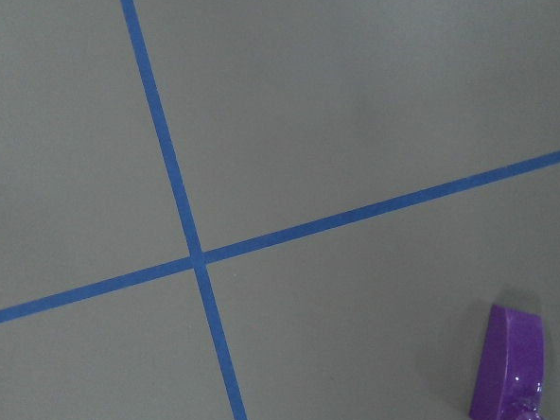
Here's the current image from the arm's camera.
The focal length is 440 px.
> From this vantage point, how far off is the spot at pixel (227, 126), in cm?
35.9 cm.
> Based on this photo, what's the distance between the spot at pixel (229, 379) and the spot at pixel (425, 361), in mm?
160 mm.
